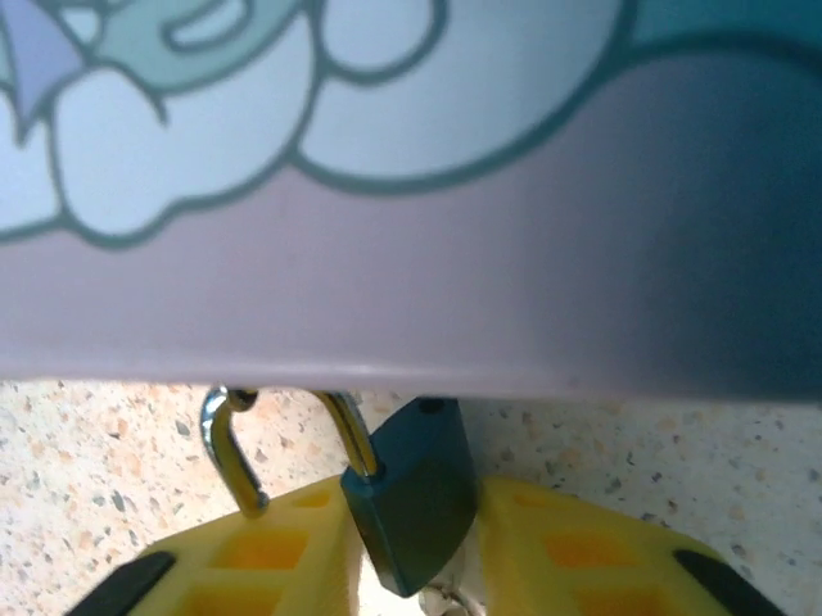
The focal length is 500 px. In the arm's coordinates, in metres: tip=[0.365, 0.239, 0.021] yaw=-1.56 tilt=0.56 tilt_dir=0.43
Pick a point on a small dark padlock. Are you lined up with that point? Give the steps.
Small dark padlock: at (412, 510)
Spot straight below the gripper: (420, 499)
Offset right in the image ~ 0.002 m
Offset up in the image ~ 0.002 m
Image right, in the arm's axes = (cos(yaw), sin(yaw)) = (cos(-1.56), sin(-1.56)) = (0.011, -1.000)
Image up, in the arm's axes = (-sin(yaw), cos(yaw)) = (1.000, 0.011)
Move = offset right * image right + offset up * image up = 0.002 * (0.011, -1.000) + 0.002 * (1.000, 0.011) = (0.002, -0.002) m
Target = tip + move = (0.365, 0.239) + (0.002, -0.002) = (0.367, 0.237) m
Distance to move = sqrt(0.002**2 + (-0.002)**2) = 0.003 m
Lined up (within 0.02 m)? 0.003 < 0.02, so yes
